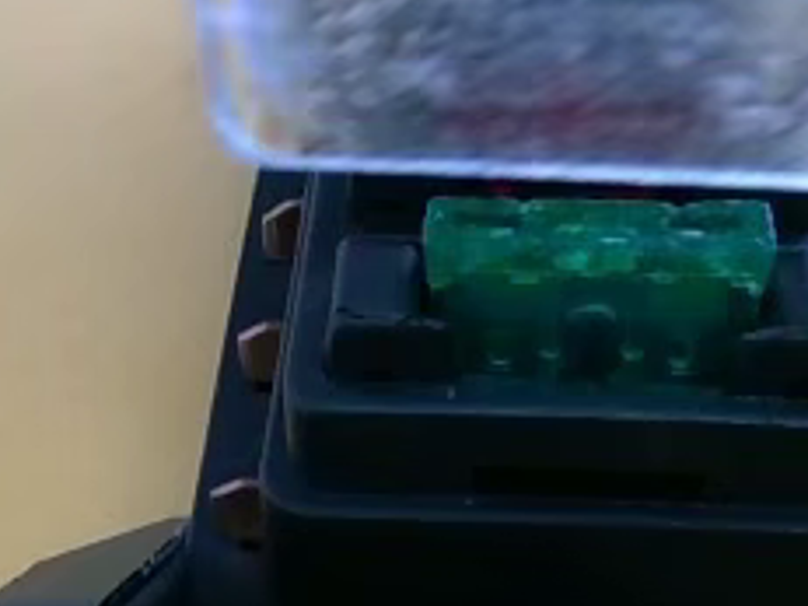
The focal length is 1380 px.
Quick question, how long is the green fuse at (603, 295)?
About 2.1 cm
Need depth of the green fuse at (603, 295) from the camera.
About 8.4 cm
